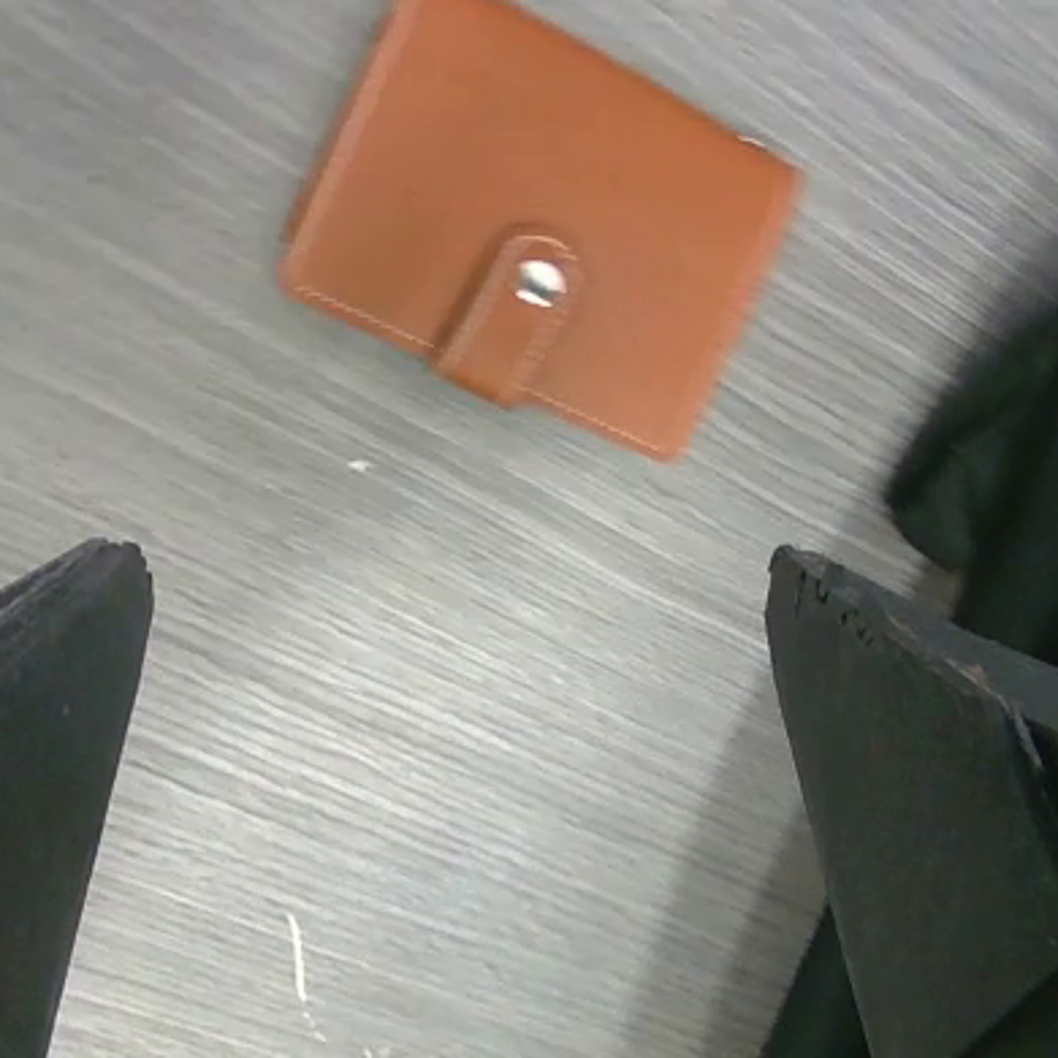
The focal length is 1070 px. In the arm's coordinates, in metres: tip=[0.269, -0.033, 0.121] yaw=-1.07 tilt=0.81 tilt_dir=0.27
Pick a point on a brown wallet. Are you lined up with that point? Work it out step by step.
Brown wallet: at (522, 215)
Spot straight below the gripper: (351, 477)
Error right in the picture ≈ 0.035 m
Error up in the picture ≈ 0.060 m
Picture right, in the arm's axes = (cos(yaw), sin(yaw)) = (cos(-1.07), sin(-1.07)) = (0.480, -0.877)
Picture up, in the arm's axes = (-sin(yaw), cos(yaw)) = (0.877, 0.480)
Move = error right × picture right + error up × picture up = 0.035 × (0.480, -0.877) + 0.060 × (0.877, 0.480) = (0.069, -0.002) m
Goal = tip + move = (0.269, -0.033) + (0.069, -0.002) = (0.338, -0.035) m
Distance to move = √(0.069² + (-0.002)²) = 0.069 m
Lined up (within 0.02 m)? 0.069 ≥ 0.02, so no
